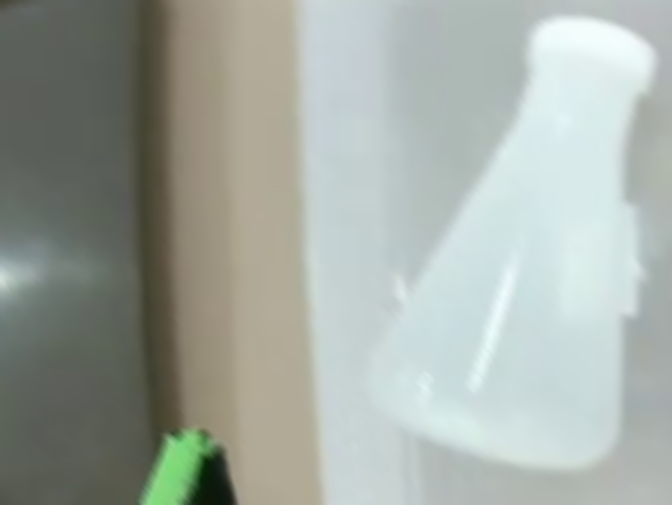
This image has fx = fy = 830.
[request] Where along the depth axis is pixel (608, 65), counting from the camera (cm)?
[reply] Maybe 30.8 centimetres.
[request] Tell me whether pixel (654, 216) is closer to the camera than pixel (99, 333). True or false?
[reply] True
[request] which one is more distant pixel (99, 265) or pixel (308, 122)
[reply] That's pixel (99, 265).
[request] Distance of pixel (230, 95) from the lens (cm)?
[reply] 43.0 centimetres from the camera.
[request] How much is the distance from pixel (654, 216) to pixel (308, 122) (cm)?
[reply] Somewhere around 15.8 centimetres.
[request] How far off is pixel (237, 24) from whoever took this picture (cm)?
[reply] Looks like 42.7 centimetres.
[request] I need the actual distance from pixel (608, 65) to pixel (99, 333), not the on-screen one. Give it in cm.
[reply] Estimated: 31.3 centimetres.
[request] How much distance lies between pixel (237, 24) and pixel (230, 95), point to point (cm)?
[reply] That's roughly 3.8 centimetres.
